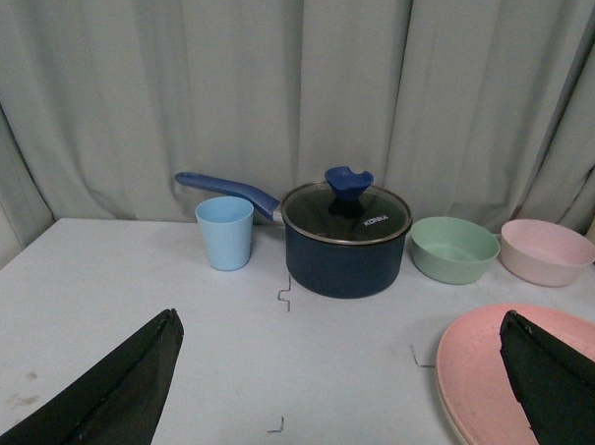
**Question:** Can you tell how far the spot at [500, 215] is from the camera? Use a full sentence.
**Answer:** Measured from the camera, the spot at [500, 215] is 61.8 centimetres away.

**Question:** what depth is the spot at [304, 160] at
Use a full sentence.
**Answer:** The depth of the spot at [304, 160] is 56.9 centimetres.

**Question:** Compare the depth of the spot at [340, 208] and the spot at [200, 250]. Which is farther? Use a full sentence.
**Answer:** Comparing how far the spot at [340, 208] and the spot at [200, 250] are from the camera, the farther is the spot at [200, 250].

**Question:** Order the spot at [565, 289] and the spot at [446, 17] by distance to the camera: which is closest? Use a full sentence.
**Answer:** Of the two, the spot at [565, 289] and the spot at [446, 17], the one nearest the camera is the spot at [446, 17].

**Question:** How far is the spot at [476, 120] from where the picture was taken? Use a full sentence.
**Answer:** The spot at [476, 120] sits 53.5 centimetres from the camera.

